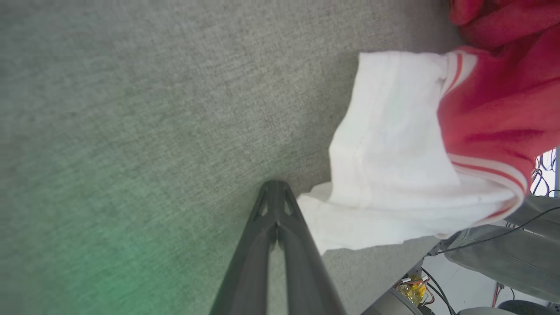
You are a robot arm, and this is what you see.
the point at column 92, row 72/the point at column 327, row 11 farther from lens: the point at column 327, row 11
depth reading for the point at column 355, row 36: 3.5 inches
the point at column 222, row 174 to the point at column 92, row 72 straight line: 2.0 inches
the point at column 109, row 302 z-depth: 3.0 inches
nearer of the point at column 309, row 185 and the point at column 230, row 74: the point at column 230, row 74
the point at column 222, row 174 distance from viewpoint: 3.2 inches
